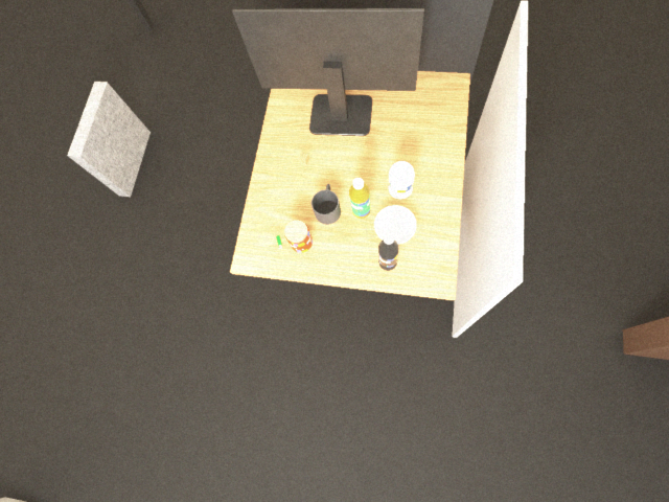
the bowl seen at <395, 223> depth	4.8 ft
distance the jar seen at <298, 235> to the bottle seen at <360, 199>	0.7 ft
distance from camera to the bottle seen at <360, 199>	4.4 ft
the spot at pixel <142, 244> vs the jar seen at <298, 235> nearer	the jar seen at <298, 235>
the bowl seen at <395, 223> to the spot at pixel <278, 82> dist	2.0 ft
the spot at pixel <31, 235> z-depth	7.9 ft
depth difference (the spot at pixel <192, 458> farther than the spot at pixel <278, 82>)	1.7 ft
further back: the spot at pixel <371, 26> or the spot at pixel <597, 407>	the spot at pixel <597, 407>
